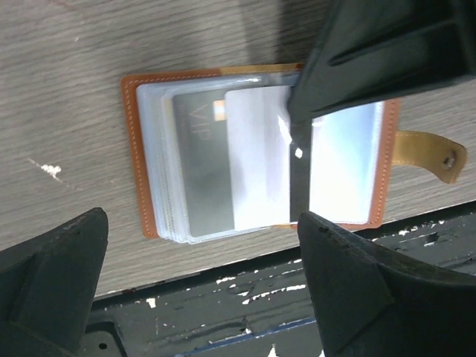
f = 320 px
Would a 7cm advance of the TCP along its approach vector fall short of the brown card holder at pixel (418, 149)? Answer yes or no.
Answer:
No.
For the next grasp on the brown card holder at pixel (418, 149), shift left or shift right?
Answer:
Right.
After a 8cm push forward along its pointing axis, is the end effector still shy of the thin credit card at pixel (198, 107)? Answer yes or no.
Answer:
No.
Is the thin credit card within 5cm of the gripper's line of approach? Answer yes or no.
Answer:
Yes.
